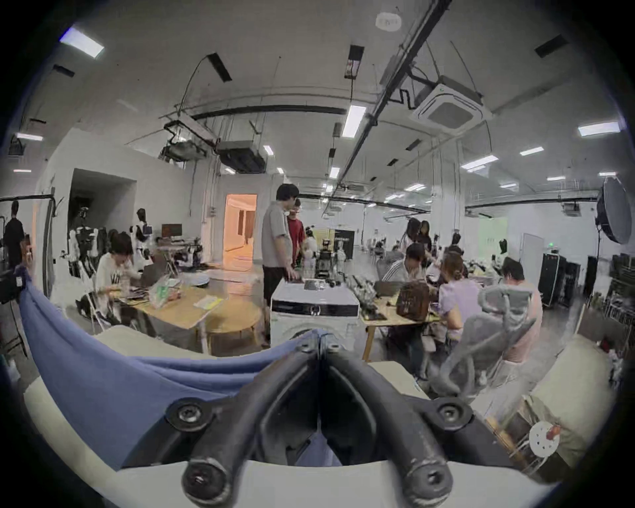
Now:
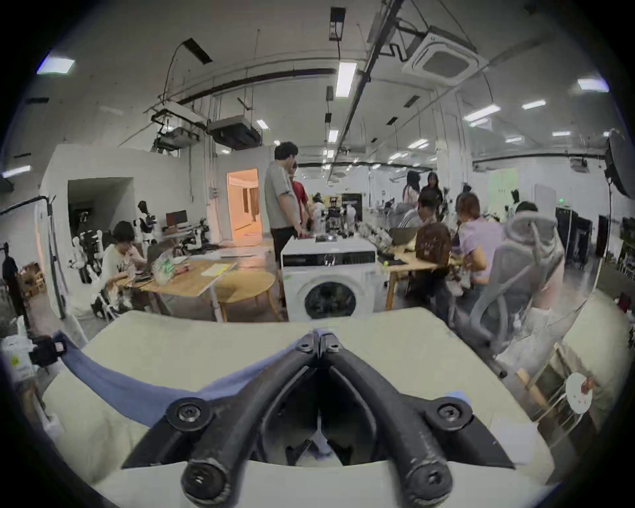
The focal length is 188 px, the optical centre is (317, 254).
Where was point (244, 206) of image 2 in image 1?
[239, 228]
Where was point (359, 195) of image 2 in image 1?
[352, 233]
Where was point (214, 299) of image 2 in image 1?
[201, 329]
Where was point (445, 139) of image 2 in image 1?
[441, 184]
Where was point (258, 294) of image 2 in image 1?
[244, 328]
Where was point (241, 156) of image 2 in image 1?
[243, 180]
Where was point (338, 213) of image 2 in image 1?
[329, 256]
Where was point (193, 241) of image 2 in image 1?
[185, 258]
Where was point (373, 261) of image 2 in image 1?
[356, 314]
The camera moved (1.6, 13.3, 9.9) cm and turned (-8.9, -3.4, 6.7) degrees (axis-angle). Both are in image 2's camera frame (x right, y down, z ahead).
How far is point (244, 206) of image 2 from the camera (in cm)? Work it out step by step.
Same point in image 1: (239, 228)
Lens distortion: small
Corrected for the turn = (239, 228) rotated by (8.9, 3.4, -6.7) degrees = (245, 207)
Shift in x = 245 - 244 = 1 px, too small to triangulate
Depth ≈ 620.5 cm
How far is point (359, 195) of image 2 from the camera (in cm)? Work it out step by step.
Same point in image 1: (352, 233)
Lens distortion: small
Corrected for the turn = (352, 233) rotated by (8.9, 3.4, -6.7) degrees = (360, 197)
Shift in y = 197 - 195 = 2 px, too small to triangulate
Depth ≈ 707.5 cm
